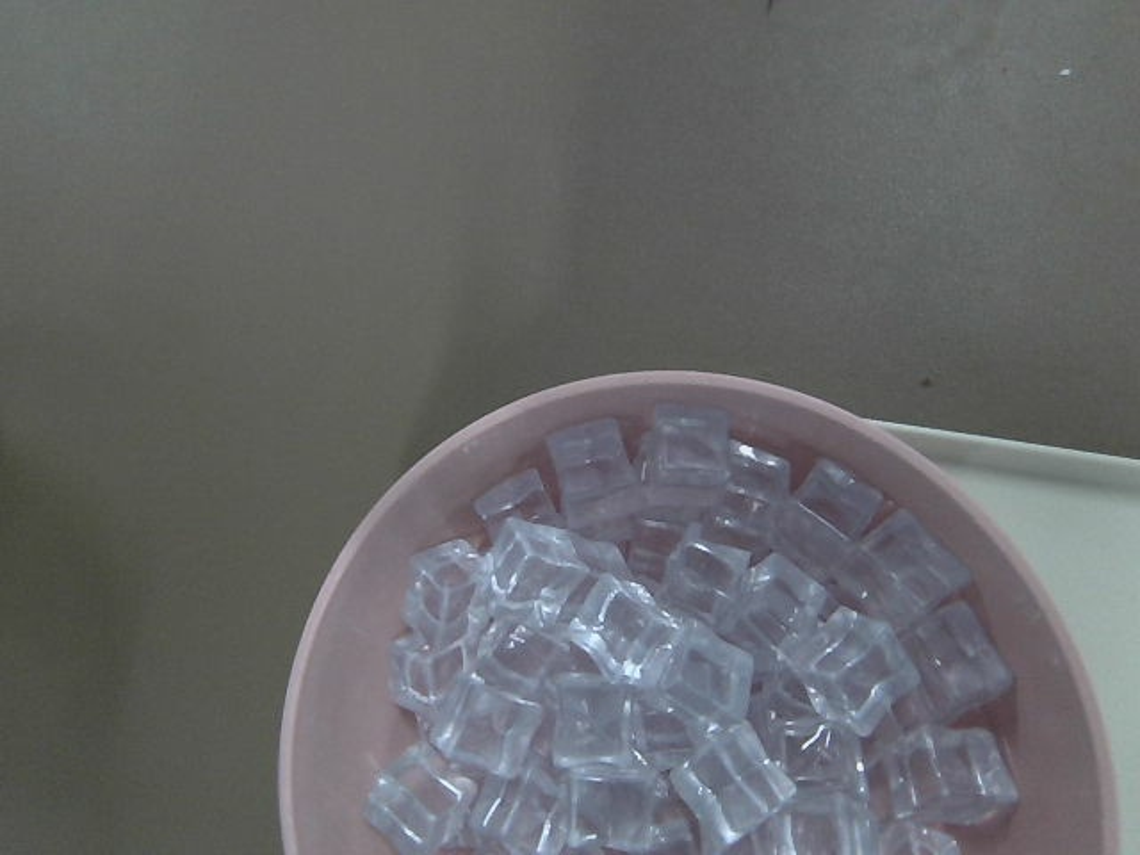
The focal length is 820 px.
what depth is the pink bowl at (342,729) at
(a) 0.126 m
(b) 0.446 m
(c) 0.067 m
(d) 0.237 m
d
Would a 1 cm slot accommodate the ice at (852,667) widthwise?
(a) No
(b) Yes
a
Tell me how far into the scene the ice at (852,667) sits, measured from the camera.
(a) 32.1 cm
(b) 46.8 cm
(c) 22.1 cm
c
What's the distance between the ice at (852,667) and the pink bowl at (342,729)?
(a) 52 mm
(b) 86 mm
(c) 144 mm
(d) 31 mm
c
